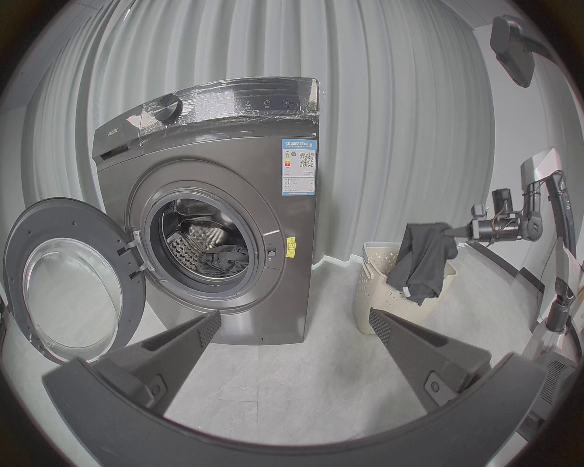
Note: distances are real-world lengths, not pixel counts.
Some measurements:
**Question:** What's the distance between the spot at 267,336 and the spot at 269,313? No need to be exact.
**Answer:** About 6 in

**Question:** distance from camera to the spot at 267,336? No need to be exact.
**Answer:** About 20 in

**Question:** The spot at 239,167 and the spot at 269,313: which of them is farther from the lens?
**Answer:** The spot at 269,313

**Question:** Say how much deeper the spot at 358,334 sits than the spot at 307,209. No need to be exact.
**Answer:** About 11 in

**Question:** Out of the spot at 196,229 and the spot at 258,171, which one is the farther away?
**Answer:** The spot at 196,229

